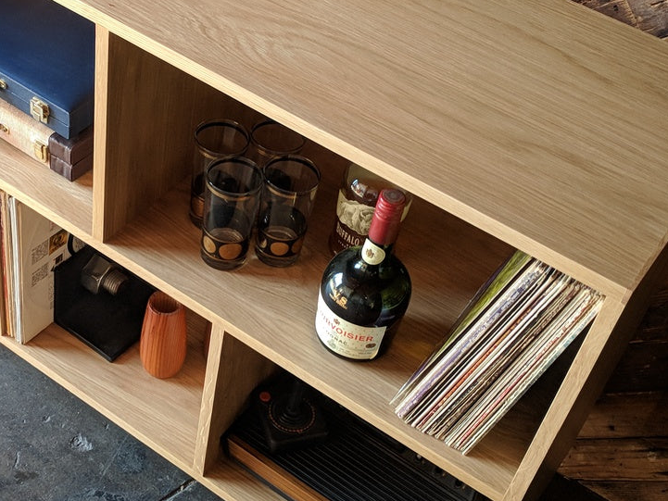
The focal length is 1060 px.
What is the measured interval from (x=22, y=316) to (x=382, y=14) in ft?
2.68

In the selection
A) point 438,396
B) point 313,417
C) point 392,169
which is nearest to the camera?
point 392,169

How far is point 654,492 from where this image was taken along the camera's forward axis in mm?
1912

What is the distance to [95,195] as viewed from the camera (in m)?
1.39

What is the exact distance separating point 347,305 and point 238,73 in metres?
0.33

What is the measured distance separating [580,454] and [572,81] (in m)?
0.89

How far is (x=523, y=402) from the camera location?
4.65 ft

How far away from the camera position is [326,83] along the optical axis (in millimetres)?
1191

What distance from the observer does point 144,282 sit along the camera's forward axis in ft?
6.08

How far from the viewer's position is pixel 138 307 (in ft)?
6.00

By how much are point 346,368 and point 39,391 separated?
789 millimetres

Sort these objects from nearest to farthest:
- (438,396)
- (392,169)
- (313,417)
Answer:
1. (392,169)
2. (438,396)
3. (313,417)

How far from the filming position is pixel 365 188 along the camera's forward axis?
4.52 ft

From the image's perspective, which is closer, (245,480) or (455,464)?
(455,464)

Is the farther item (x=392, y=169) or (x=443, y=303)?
(x=443, y=303)

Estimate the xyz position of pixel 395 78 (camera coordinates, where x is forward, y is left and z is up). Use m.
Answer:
(1.22, -0.07, 0.20)

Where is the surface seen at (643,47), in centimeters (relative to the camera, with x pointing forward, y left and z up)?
(137, -38, 25)

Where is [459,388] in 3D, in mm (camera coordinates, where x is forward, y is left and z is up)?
(1293, -147, -165)

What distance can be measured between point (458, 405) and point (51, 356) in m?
0.78

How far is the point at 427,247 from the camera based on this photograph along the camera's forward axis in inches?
59.6

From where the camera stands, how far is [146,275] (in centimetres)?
144

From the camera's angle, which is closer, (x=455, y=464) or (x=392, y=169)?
(x=392, y=169)

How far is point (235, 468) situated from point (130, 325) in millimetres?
316
